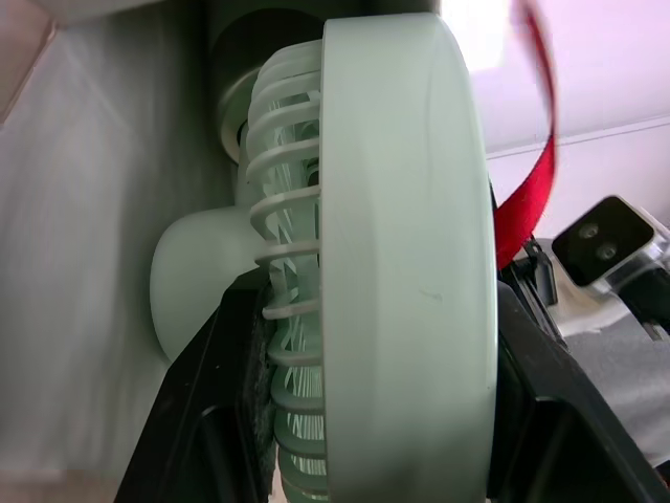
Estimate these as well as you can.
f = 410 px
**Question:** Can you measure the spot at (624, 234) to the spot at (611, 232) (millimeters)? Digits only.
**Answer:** 6

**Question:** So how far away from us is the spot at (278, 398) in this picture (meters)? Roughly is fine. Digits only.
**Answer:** 0.07

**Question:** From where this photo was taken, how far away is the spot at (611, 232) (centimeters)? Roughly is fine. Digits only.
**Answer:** 21

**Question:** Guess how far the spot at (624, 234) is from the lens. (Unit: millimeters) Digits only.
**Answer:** 206

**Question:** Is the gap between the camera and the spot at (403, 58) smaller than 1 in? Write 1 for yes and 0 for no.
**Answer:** 0

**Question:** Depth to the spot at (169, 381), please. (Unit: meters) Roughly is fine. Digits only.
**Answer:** 0.06

